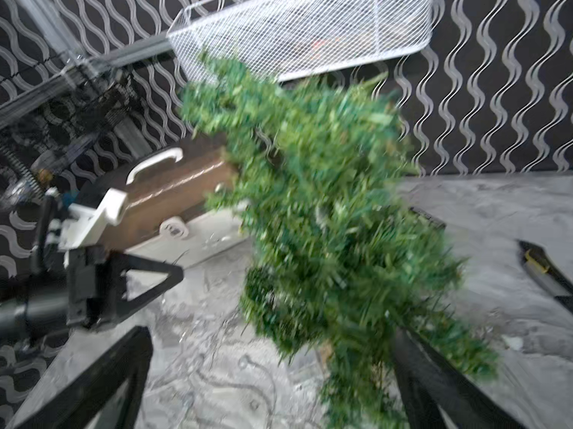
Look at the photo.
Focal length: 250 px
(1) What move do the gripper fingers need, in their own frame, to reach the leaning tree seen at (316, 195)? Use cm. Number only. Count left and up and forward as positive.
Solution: (-2.6, 1.4, 9.0)
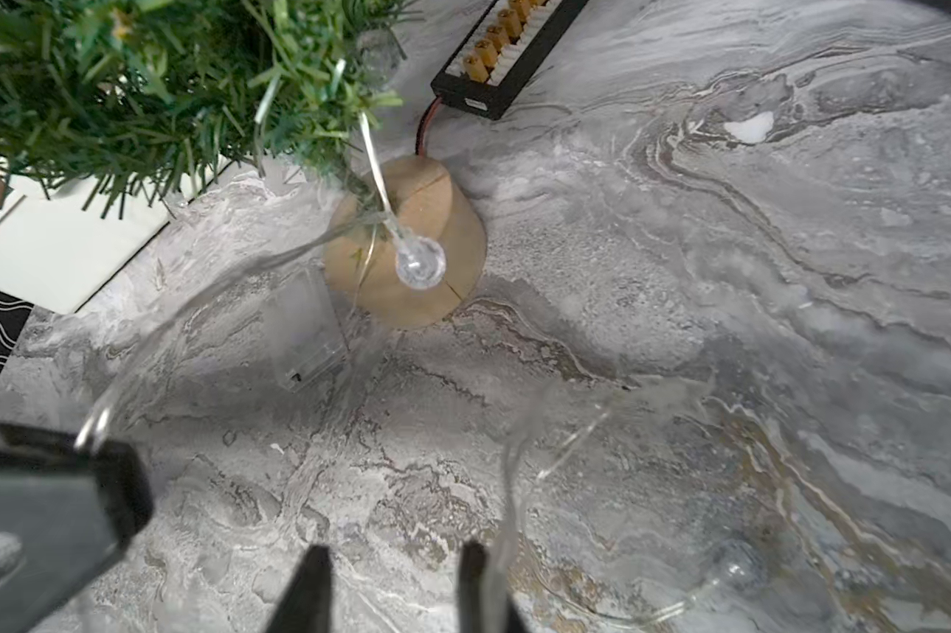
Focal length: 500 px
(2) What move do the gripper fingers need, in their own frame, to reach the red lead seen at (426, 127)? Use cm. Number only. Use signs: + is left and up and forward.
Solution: (-1.5, 2.1, 35.7)
